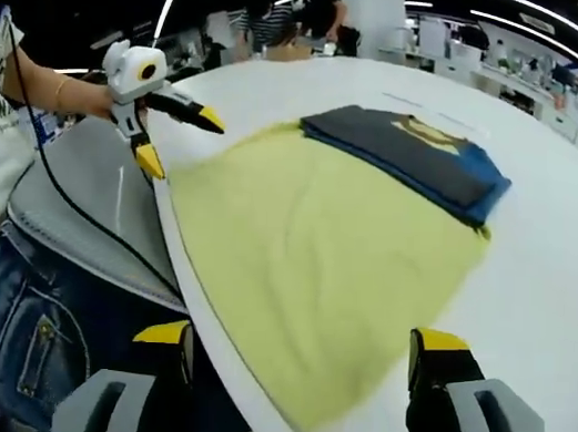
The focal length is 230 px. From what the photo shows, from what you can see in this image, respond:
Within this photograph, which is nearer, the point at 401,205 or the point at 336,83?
the point at 401,205

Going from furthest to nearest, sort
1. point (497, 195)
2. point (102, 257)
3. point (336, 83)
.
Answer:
point (336, 83)
point (497, 195)
point (102, 257)

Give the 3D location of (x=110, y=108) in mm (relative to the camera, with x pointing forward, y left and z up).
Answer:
(232, 250, 151)

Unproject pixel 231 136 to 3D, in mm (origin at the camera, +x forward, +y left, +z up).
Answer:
(403, 105, 144)

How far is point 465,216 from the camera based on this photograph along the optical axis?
194mm

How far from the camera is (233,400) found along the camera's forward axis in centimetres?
12.0

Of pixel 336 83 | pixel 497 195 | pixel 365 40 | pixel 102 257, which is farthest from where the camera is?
pixel 365 40

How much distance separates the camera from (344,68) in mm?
851

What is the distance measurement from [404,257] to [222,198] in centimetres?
20.6

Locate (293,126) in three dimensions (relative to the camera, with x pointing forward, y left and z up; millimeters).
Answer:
(380, -7, 152)

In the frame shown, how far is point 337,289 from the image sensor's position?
170mm

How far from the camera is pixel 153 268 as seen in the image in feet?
0.567

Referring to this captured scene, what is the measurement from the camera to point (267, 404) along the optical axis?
0.117 m

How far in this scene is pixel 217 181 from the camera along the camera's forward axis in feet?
0.982

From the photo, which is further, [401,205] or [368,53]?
[368,53]

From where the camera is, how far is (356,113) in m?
0.402

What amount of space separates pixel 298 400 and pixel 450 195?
243 millimetres

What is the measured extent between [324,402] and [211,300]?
0.118 meters

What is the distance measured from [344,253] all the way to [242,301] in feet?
0.304

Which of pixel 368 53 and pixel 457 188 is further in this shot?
pixel 368 53

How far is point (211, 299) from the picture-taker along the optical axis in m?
0.179

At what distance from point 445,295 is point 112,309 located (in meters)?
0.259

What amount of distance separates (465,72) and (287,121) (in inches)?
91.11
